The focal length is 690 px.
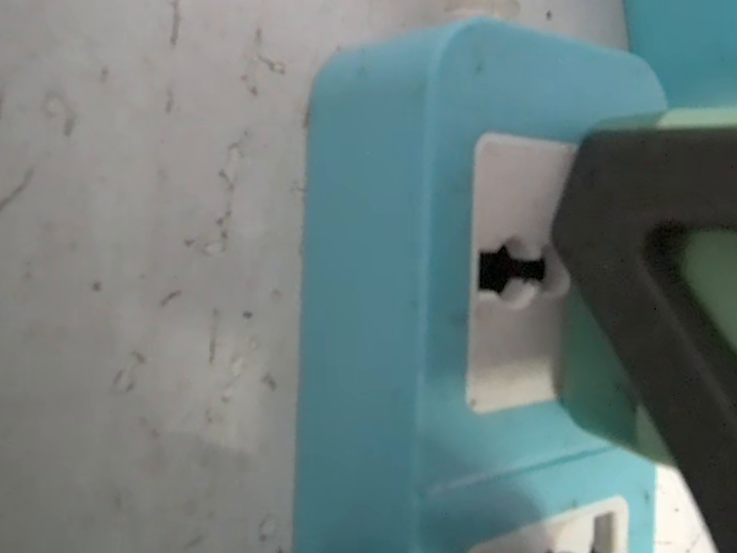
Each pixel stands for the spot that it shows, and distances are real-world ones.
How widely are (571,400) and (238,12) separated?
7.0 cm

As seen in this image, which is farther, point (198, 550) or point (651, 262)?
point (198, 550)

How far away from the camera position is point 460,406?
0.088m

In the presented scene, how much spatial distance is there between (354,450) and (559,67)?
56 mm

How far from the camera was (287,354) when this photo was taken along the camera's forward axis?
11.0 centimetres

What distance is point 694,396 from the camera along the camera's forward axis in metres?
0.068

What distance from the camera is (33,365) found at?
9.3 cm

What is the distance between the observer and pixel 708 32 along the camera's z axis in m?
0.125

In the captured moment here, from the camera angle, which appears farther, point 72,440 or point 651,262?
point 72,440

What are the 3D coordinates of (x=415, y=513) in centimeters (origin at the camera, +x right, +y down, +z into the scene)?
(0.6, 2.6, 8.7)

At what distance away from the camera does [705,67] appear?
0.128 metres

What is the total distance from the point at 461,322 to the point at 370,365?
1.4 centimetres

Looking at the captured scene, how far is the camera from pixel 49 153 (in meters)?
0.091

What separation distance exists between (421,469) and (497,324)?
0.76 inches

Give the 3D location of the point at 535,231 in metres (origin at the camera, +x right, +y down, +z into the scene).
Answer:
(0.023, -0.006, 0.092)

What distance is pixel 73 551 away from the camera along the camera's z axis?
9.7 centimetres

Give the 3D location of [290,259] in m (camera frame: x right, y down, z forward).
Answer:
(-0.011, -0.003, 0.109)

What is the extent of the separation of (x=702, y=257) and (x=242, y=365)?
0.066 m

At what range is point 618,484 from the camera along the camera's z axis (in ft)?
0.343

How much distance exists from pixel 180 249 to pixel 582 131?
0.192 ft
